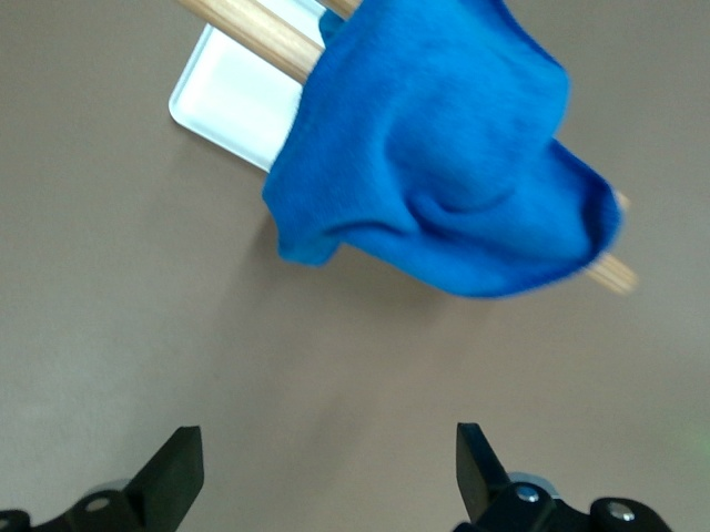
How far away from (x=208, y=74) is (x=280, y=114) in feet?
0.157

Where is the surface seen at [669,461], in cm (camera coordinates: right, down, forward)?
(31.2, 19.2, 42.8)

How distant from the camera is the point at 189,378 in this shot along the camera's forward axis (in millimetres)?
292

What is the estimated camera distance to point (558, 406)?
379mm

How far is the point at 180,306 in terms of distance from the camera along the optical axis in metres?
0.282

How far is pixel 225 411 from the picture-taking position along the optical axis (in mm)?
302

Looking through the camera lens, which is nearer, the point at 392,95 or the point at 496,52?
the point at 392,95

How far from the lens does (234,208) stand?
0.279m

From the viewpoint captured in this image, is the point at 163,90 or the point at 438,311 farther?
the point at 438,311

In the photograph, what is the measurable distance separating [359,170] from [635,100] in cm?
31.4

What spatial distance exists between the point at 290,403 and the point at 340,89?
9.29 inches

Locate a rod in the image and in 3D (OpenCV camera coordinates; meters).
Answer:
(250, 28), at (-0.036, -0.080, 0.141)

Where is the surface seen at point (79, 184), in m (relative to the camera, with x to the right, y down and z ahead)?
(-0.166, -0.052, 0.254)

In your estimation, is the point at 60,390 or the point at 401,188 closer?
the point at 401,188

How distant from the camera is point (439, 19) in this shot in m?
0.157

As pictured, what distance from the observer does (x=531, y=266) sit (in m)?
0.191

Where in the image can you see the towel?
(444,167)

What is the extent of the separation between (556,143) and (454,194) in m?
0.074

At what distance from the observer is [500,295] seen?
200 mm
